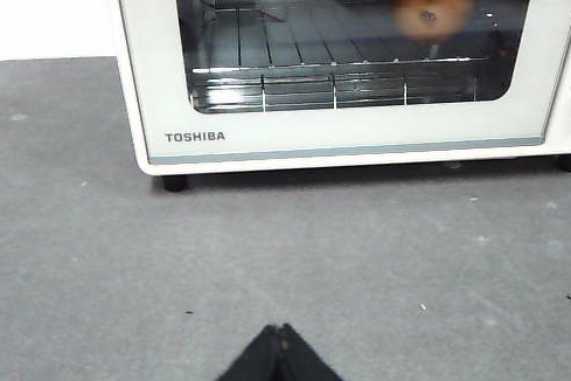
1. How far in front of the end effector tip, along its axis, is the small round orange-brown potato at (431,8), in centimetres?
25.8 centimetres
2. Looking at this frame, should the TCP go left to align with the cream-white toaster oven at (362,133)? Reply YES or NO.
NO
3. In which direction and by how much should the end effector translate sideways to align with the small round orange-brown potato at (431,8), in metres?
0.096 metres right
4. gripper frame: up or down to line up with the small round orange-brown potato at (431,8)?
up
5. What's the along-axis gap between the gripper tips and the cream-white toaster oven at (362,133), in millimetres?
274 millimetres
